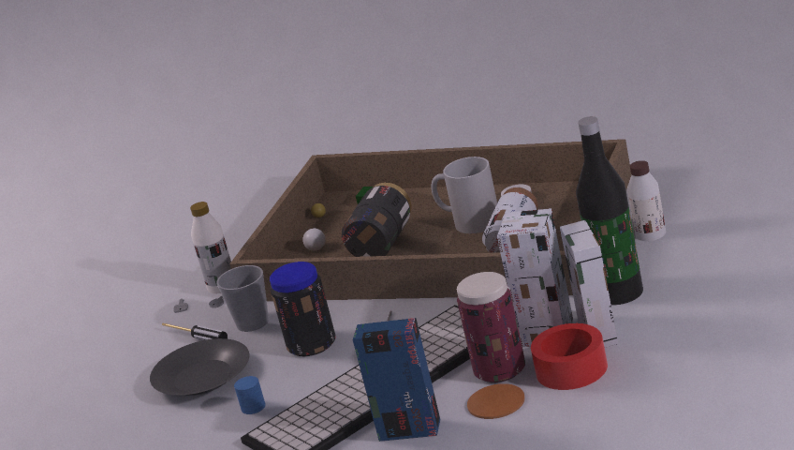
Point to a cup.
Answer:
(245, 296)

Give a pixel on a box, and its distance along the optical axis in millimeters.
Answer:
(397, 379), 2649 millimeters

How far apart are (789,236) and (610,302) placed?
0.319m

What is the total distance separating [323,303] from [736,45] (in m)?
1.187

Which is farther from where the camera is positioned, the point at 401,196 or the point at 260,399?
the point at 401,196

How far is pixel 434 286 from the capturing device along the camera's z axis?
9.958 feet

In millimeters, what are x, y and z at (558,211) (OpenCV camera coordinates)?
(279, -23, 3219)

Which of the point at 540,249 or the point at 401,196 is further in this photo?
the point at 401,196

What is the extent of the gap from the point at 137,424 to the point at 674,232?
92.8 centimetres

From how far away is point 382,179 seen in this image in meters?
3.435

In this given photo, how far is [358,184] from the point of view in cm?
345.8

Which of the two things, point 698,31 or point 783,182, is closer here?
point 783,182

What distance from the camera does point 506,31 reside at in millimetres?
4021

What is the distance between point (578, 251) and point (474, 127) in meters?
0.921

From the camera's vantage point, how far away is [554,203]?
3.247 m

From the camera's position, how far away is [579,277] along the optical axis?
274.3cm

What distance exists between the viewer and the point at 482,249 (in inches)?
124.14

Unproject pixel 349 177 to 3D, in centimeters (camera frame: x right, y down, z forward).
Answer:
(-8.8, -8.8, 345.6)

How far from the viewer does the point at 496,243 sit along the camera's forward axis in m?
3.067
